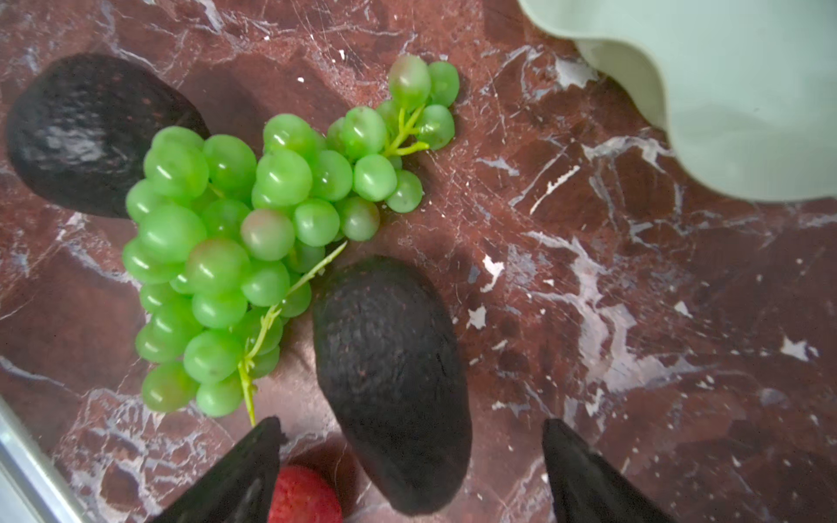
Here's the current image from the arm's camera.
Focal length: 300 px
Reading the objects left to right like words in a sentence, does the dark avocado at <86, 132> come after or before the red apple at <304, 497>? before
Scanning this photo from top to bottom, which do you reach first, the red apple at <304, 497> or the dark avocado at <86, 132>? the dark avocado
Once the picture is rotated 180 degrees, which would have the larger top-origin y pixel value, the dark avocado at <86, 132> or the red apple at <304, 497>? the dark avocado
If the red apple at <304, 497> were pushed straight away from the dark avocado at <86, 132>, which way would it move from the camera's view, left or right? right
